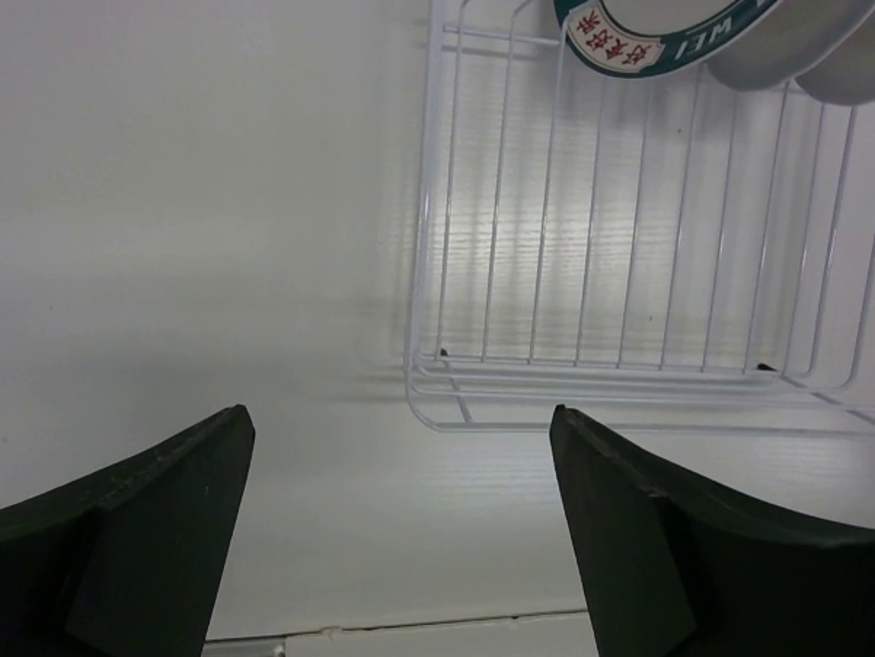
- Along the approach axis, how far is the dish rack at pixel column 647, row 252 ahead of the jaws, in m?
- 0.213 metres
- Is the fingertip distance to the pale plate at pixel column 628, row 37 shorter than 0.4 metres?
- Yes
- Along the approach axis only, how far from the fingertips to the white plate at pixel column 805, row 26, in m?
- 0.204 metres
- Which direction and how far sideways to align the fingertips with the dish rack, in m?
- Right 0.158 metres
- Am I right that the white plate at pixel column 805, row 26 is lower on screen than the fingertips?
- No
